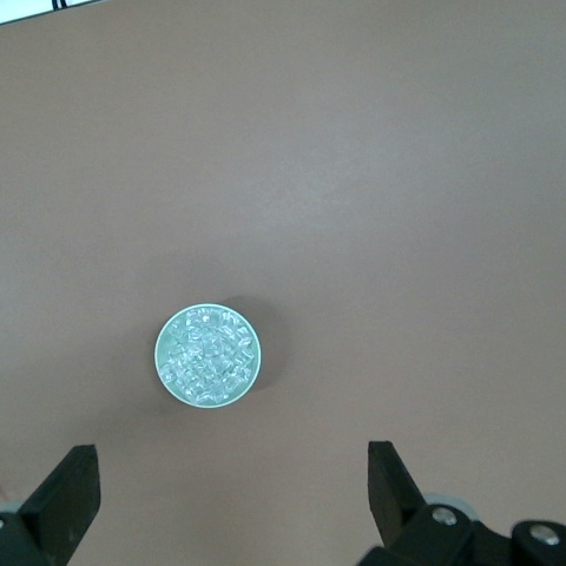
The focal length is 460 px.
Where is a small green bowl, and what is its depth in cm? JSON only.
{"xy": [165, 355], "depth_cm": 58.5}
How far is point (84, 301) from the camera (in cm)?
62.1
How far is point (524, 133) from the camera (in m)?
0.611
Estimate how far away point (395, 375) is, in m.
0.636
